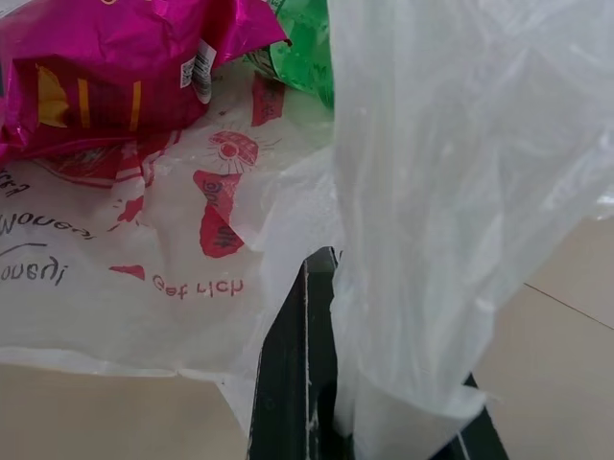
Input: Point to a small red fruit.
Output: Not visible
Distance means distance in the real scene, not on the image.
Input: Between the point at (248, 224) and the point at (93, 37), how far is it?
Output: ~9.0 centimetres
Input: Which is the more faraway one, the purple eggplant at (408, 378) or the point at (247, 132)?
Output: Not visible
